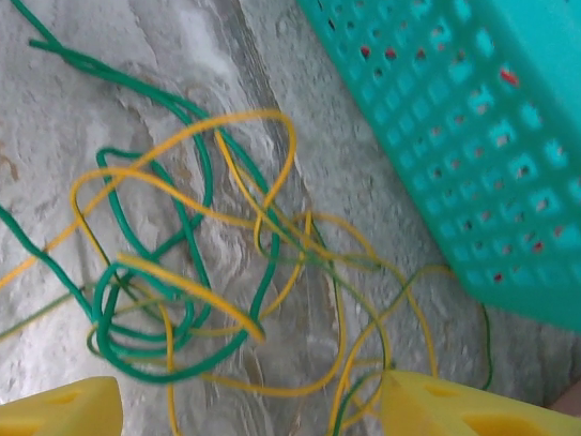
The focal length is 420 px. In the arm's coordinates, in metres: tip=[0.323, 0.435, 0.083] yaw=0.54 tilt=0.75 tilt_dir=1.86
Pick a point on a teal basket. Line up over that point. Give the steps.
Teal basket: pixel (462, 69)
Going straight down, the gripper lands at: (212, 379)
Error right in the image ≈ 0.057 m
Error up in the image ≈ 0.082 m
Image right, in the arm's axes = (cos(yaw), sin(yaw)) = (cos(0.54), sin(0.54)) = (0.858, 0.514)
Image up, in the arm's axes = (-sin(yaw), cos(yaw)) = (-0.514, 0.858)
Move = error right × image right + error up × image up = 0.057 × (0.858, 0.514) + 0.082 × (-0.514, 0.858) = (0.007, 0.100) m
Goal = tip + move = (0.323, 0.435) + (0.007, 0.100) = (0.330, 0.535) m
Length of the move = √(0.007² + 0.100²) = 0.100 m
Lined up before the move (within 0.02 m)? 0.100 ≥ 0.02, so no
